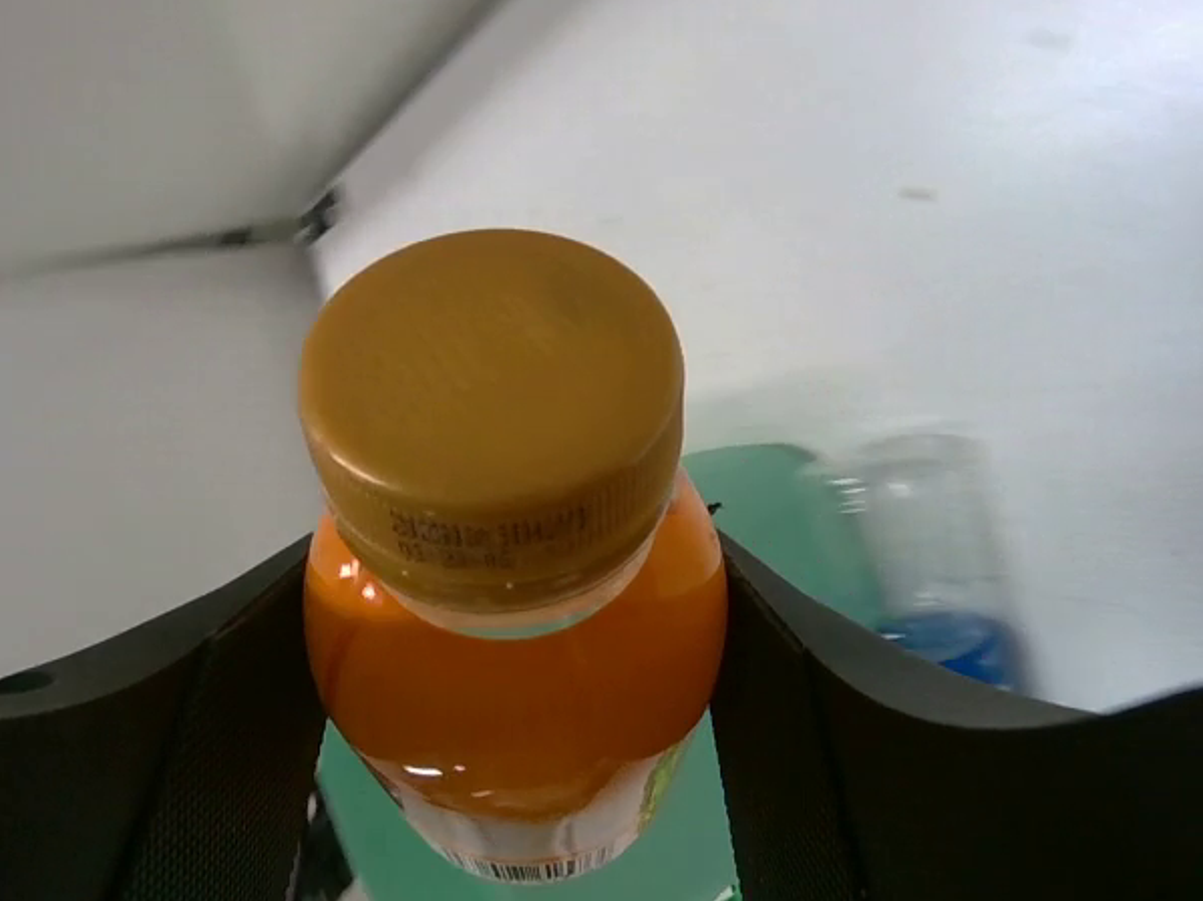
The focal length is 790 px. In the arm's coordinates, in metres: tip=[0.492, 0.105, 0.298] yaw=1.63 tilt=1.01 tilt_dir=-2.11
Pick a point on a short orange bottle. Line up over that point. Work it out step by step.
Short orange bottle: at (513, 636)
Going straight down, the gripper lands at: (1116, 328)
Offset right in the picture ~ 0.046 m (measured parallel to the ground, though from here the point appears left of the landing spot)
Offset up in the picture ~ 0.018 m (measured parallel to the ground, though from here the point appears below the landing spot)
Picture right, in the arm's axes = (cos(yaw), sin(yaw)) = (cos(1.63), sin(1.63)) = (-0.059, 0.998)
Picture up, in the arm's axes = (-sin(yaw), cos(yaw)) = (-0.998, -0.059)
Move = offset right * picture right + offset up * picture up = 0.046 * (-0.059, 0.998) + 0.018 * (-0.998, -0.059) = (-0.021, 0.045) m
Goal = tip + move = (0.492, 0.105) + (-0.021, 0.045) = (0.471, 0.150) m
Distance to move = sqrt((-0.021)**2 + 0.045**2) = 0.050 m
Lined up to begin with (within 0.02 m)? 0.050 >= 0.02, so no
